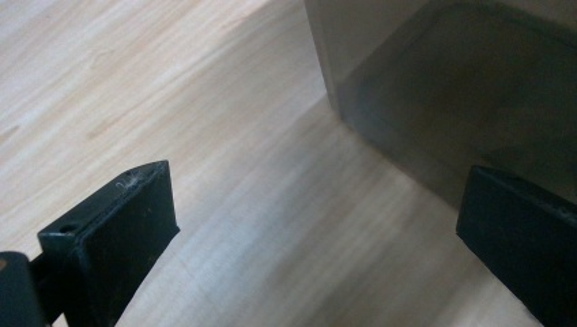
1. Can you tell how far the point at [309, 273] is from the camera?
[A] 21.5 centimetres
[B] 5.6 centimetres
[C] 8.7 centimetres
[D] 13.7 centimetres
[D]
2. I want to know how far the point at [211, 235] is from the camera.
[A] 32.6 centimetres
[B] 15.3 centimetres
[B]
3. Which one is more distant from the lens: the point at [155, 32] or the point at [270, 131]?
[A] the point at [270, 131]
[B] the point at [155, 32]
[B]
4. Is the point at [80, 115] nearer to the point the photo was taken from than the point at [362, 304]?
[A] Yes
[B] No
[B]
